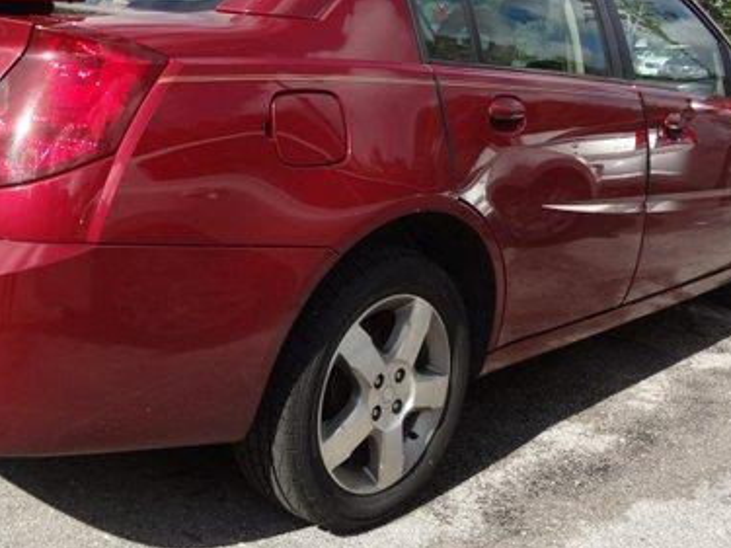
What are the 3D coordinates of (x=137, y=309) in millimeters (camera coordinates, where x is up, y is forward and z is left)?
(-69, 1968, 446)

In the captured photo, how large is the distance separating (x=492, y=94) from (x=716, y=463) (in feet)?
4.54

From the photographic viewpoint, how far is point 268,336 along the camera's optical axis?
86.6 inches

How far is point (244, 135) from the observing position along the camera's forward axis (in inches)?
81.0

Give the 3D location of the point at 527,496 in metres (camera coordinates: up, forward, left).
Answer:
(-0.61, 2.91, -0.45)

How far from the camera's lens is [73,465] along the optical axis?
284 centimetres

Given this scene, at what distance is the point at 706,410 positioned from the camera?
3682mm

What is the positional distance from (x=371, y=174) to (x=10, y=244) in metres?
0.84

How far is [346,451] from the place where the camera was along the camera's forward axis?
8.31 feet

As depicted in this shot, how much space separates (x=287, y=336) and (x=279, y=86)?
0.56 meters

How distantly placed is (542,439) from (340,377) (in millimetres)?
999

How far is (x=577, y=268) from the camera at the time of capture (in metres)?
3.15

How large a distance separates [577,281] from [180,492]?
4.44ft

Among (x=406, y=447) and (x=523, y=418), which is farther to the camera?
(x=523, y=418)

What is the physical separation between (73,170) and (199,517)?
1.13 m

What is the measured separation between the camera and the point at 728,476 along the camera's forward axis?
10.3 feet

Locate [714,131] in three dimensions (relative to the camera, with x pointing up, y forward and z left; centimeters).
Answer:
(54, 390, -131)

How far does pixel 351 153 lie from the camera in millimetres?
2279

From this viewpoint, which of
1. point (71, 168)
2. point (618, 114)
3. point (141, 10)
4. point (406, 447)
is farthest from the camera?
point (618, 114)

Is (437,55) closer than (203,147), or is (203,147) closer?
(203,147)

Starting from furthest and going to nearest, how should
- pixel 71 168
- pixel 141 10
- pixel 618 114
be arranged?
pixel 618 114 > pixel 141 10 > pixel 71 168

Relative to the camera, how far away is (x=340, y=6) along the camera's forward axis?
2.40 meters

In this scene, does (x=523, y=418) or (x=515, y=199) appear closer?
(x=515, y=199)
